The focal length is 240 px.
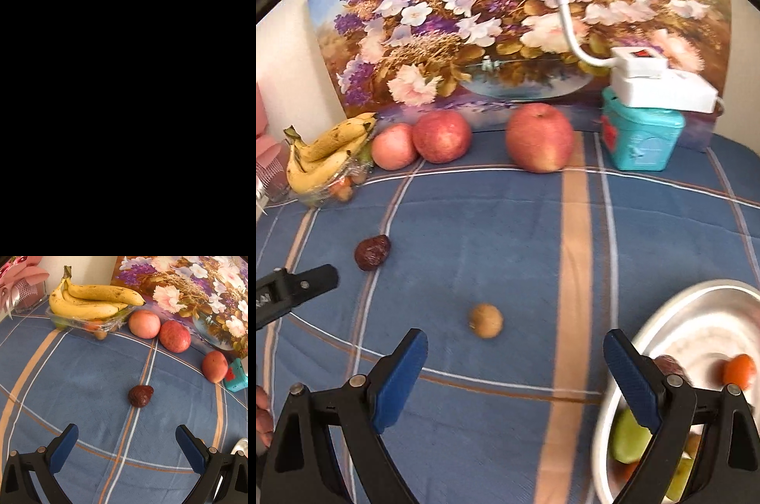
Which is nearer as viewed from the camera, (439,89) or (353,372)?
(353,372)

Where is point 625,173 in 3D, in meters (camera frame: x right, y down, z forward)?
(0.134, -0.093, 0.241)

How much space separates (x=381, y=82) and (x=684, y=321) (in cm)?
47.1

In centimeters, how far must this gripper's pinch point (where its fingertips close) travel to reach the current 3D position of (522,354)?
5.9

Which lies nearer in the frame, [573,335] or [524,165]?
[573,335]

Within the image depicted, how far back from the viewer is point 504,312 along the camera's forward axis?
19.0 cm

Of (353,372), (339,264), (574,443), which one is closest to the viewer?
(574,443)

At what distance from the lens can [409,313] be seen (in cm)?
20.5

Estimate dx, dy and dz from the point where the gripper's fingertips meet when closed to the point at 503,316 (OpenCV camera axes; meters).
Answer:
(-0.008, 0.008, 0.062)

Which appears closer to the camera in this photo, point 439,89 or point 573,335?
point 573,335

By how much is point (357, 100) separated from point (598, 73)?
0.36 meters

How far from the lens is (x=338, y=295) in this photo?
0.23 metres

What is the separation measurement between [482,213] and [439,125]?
0.13 m

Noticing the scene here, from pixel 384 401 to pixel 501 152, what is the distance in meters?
0.29

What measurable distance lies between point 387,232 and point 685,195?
352mm

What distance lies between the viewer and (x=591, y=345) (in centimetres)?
16.7

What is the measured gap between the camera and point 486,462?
0.14 m

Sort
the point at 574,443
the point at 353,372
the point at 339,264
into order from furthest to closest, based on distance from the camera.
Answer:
1. the point at 339,264
2. the point at 353,372
3. the point at 574,443

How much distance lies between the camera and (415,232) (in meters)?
0.24

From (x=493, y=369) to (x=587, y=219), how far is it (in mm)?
157

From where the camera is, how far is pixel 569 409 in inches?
5.82

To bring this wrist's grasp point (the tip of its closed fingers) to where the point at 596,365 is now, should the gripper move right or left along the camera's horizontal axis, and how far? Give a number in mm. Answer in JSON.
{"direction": "right", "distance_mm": 64}

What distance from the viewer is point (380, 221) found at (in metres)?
0.26

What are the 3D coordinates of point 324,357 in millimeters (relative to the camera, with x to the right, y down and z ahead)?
(-216, 117, 194)

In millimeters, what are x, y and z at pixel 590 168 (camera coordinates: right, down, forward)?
(93, -96, 249)

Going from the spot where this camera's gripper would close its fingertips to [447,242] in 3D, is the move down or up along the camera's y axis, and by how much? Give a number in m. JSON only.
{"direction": "up", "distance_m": 0.054}

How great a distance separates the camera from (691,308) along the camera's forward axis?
5.74 inches
